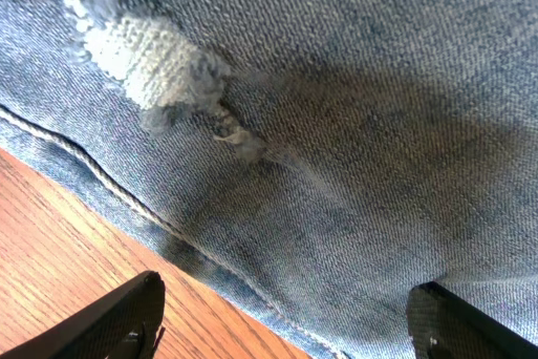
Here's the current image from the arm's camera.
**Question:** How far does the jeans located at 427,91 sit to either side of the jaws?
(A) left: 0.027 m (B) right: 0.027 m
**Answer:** B

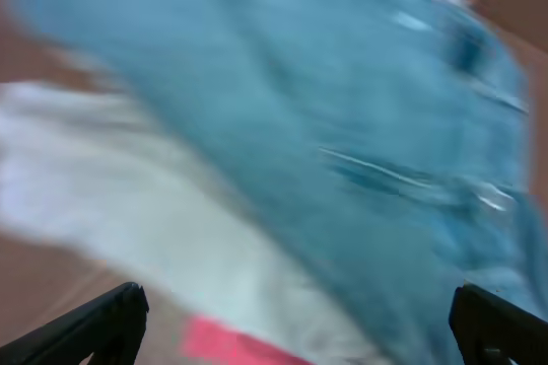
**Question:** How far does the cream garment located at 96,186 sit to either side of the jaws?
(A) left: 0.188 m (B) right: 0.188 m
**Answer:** A

